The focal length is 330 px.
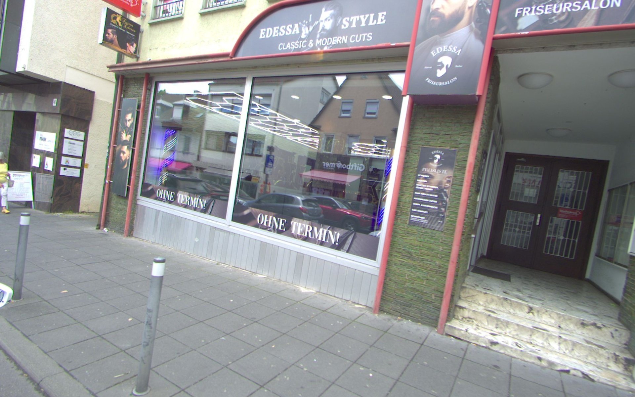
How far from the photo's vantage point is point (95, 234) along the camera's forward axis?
728cm

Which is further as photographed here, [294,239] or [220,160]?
[220,160]

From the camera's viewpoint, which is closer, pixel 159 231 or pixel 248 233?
pixel 248 233

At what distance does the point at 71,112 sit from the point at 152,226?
5.43 metres

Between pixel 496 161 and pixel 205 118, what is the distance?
301 inches

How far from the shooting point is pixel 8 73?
9.12m

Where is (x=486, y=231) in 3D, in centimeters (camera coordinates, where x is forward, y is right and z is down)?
(667, 342, 48)

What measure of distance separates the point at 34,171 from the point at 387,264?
13.7 m

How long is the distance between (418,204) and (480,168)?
79cm

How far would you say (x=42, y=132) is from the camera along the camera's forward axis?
394 inches

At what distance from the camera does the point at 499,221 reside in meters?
7.41

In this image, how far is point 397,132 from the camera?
409 centimetres

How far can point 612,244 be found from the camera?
19.4 feet

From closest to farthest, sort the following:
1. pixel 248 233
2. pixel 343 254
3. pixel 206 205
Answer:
pixel 343 254
pixel 248 233
pixel 206 205

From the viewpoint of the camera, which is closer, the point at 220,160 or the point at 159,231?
the point at 159,231

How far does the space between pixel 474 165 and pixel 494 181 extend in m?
3.47

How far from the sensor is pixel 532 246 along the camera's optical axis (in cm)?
704

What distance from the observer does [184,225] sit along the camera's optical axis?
6.31 metres

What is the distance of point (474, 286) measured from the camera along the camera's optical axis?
4.39 metres

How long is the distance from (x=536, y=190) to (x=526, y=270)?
1.68 meters

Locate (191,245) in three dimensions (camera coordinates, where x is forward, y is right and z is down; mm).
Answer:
(6202, -2428, 694)

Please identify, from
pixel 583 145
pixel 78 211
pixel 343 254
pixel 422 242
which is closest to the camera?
pixel 422 242

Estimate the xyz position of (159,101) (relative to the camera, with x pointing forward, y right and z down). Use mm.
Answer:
(7275, -3563, -2265)
